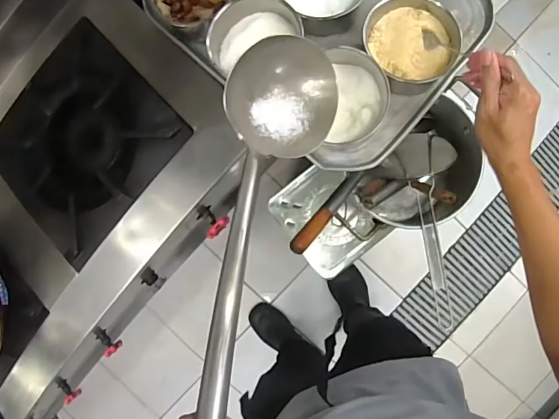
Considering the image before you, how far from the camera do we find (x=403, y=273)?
1.40m

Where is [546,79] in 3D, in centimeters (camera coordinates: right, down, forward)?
(90.4, -44.8, 133.8)

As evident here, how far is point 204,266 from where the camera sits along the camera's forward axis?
56.24 inches

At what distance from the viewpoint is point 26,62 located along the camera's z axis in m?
0.69

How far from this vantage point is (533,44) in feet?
4.36

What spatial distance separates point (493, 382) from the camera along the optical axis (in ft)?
4.37

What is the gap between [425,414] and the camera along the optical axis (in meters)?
0.41

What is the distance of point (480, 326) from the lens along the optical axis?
52.95 inches

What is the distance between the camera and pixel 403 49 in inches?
21.75

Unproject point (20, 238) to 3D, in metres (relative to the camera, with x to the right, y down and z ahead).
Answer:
(-0.454, 0.054, 0.708)

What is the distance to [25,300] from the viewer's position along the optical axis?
70.6cm

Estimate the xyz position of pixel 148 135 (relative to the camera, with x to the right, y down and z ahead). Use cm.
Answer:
(-19.9, -10.8, 66.8)

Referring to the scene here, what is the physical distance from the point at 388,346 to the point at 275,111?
1.394 feet
